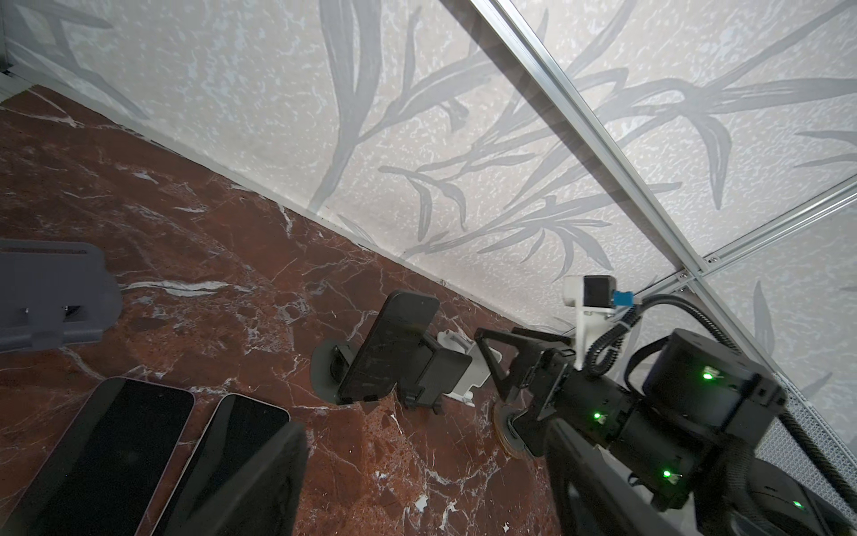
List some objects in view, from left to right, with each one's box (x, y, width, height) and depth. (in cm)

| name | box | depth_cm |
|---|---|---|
| black smartphone | [0, 377, 194, 159] | 22.8 |
| black smartphone | [152, 394, 138, 142] | 29.4 |
| black phone stand | [310, 339, 46, 65] | 40.2 |
| black smartphone | [338, 290, 102, 113] | 33.6 |
| black phone stand | [397, 336, 76, 79] | 41.6 |

